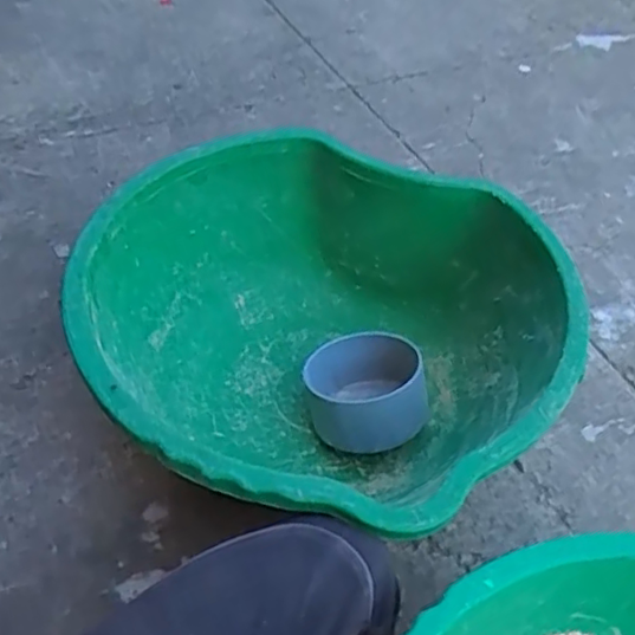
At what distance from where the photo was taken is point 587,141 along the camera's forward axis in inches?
47.23

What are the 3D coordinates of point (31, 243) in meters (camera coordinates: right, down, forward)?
(-0.374, -0.097, 0.948)

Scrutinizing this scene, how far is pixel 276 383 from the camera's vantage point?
0.806 m

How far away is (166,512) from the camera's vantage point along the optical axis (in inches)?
27.23

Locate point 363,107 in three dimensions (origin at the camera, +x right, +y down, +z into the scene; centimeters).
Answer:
(7.8, -35.6, 121.5)

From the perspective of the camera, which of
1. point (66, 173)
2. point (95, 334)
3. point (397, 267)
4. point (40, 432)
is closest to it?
point (95, 334)

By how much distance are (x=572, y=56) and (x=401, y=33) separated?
351 millimetres

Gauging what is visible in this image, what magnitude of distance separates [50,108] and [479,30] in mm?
849

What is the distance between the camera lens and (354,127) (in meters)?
1.198

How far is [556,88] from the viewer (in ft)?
4.336

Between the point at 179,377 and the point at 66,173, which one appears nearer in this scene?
the point at 179,377

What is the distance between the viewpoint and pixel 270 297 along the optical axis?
0.869 m

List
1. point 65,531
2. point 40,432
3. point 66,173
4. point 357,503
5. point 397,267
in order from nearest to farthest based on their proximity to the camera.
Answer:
point 357,503 → point 65,531 → point 40,432 → point 397,267 → point 66,173

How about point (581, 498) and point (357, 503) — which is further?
point (581, 498)

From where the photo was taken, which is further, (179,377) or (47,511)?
(179,377)

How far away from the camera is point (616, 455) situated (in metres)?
0.771

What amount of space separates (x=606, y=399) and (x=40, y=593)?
2.050 ft

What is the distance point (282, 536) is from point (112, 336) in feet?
0.944

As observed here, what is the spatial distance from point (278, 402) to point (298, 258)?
0.608ft

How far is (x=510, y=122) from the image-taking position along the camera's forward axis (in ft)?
3.996

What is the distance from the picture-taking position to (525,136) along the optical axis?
1192 mm

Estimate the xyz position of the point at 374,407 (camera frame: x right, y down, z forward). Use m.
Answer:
(0.054, 0.085, 0.678)

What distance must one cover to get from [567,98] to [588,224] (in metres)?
0.365
